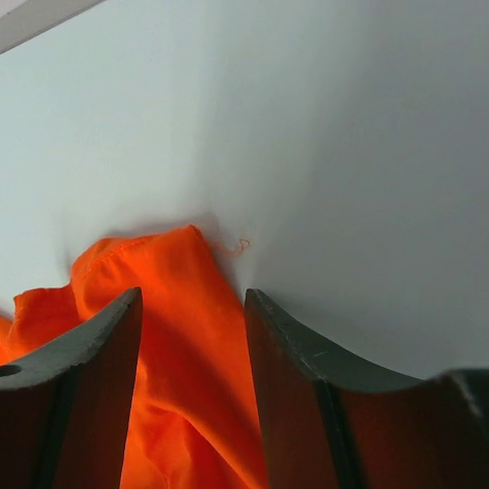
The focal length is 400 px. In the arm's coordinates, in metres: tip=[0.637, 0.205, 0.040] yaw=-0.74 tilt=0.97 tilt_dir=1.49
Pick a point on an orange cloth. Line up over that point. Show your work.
Orange cloth: at (194, 437)
Where the gripper would land: (204, 289)
Gap right in the picture: about -0.007 m
Gap up in the picture: about -0.068 m
Picture right, in the arm's axes = (cos(yaw), sin(yaw)) = (cos(-0.74), sin(-0.74)) = (0.738, -0.674)
Picture up, in the arm's axes = (-sin(yaw), cos(yaw)) = (0.674, 0.738)
Move = gap right * picture right + gap up * picture up = -0.007 * (0.738, -0.674) + (-0.068) * (0.674, 0.738) = (-0.051, -0.045) m
Target = tip + move = (0.637, 0.205) + (-0.051, -0.045) = (0.586, 0.160) m
Distance to move = sqrt((-0.051)^2 + (-0.045)^2) = 0.068 m
Lined up before moving (within 0.02 m)? 0.068 >= 0.02, so no
